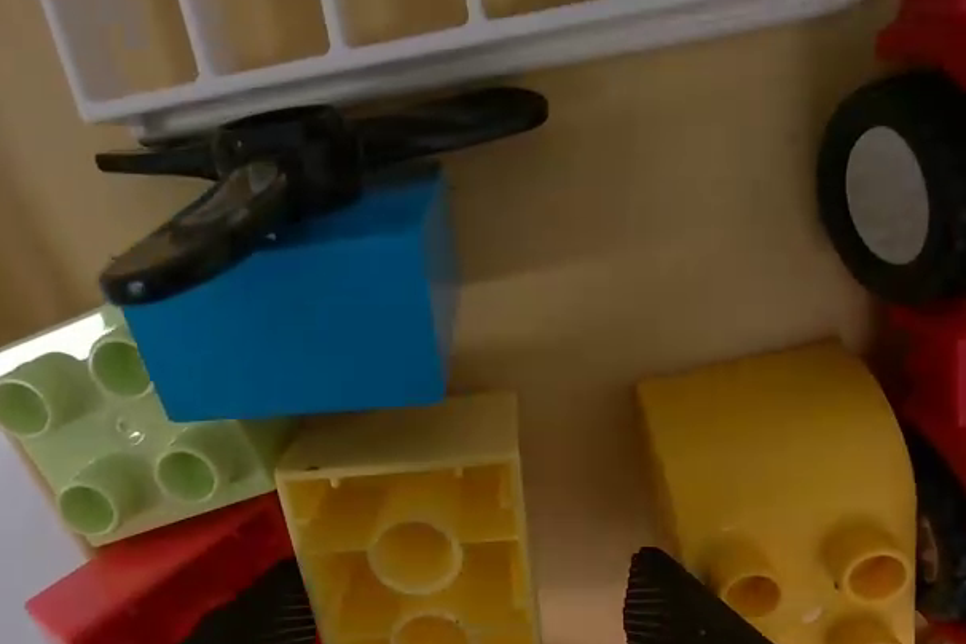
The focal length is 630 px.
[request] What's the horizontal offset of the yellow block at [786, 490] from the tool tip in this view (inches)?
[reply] 1.7 to the right
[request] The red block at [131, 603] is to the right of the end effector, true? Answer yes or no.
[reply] No
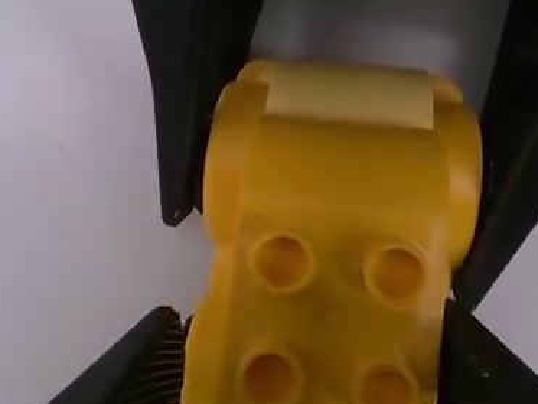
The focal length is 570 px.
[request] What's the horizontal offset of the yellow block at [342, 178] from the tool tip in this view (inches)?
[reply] 0.2 to the right
